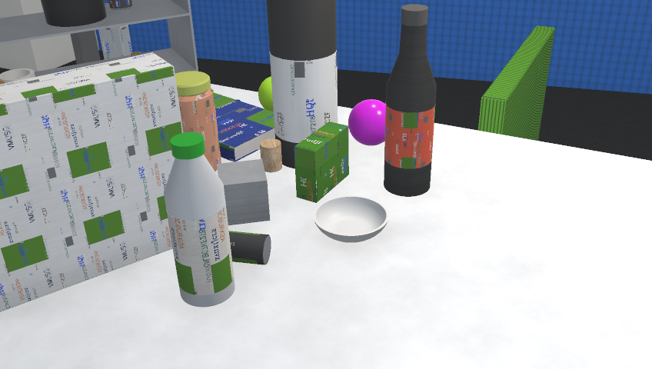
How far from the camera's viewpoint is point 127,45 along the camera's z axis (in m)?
3.256

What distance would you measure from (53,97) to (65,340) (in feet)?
0.744

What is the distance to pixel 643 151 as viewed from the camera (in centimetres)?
262.3

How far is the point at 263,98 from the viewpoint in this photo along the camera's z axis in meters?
1.046

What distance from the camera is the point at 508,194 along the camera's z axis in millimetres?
836

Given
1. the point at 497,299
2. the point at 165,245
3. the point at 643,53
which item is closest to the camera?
the point at 497,299

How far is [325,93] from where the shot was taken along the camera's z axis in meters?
0.861

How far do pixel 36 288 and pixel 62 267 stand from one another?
32 mm

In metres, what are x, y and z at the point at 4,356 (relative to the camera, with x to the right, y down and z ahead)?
(-0.293, 0.157, 0.604)

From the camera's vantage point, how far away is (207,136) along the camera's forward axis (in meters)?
0.865

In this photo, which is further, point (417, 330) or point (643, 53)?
point (643, 53)

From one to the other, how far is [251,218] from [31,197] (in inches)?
9.83

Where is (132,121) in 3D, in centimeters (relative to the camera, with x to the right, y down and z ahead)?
(-19.2, -6.3, 65.7)

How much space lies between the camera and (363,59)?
3462 millimetres

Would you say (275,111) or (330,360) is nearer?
(330,360)

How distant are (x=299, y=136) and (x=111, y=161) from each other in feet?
0.940

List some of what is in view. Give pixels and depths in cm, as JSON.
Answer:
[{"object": "cube", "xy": [244, 191], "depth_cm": 76.9}, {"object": "ball", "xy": [368, 122], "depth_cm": 92.2}]

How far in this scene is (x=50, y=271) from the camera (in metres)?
0.671
